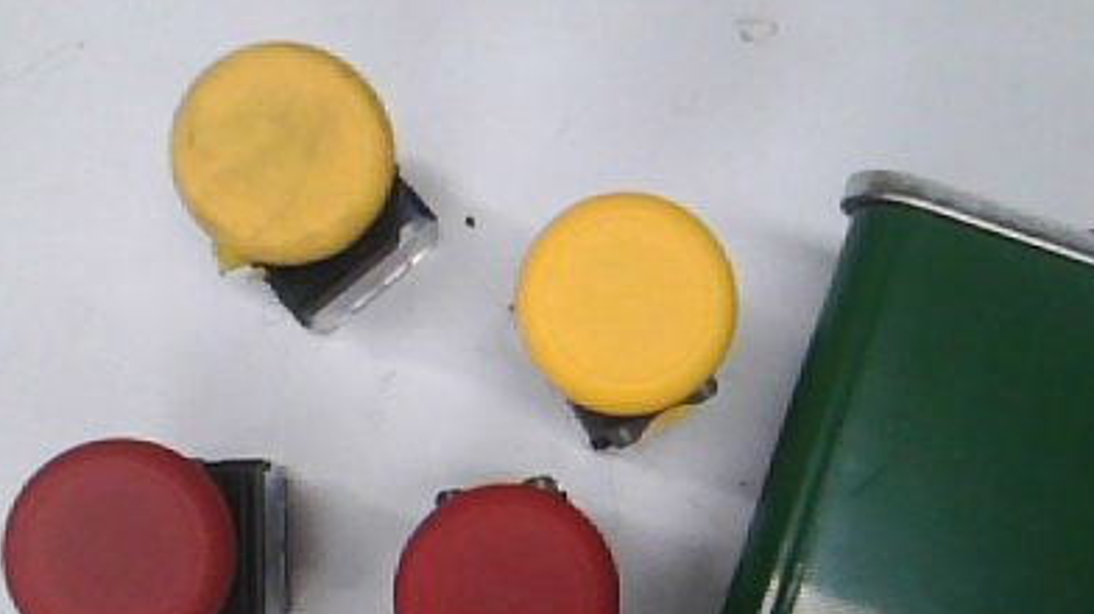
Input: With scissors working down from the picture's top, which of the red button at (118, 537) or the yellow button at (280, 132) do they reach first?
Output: the yellow button
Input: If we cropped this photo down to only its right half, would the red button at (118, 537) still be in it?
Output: no
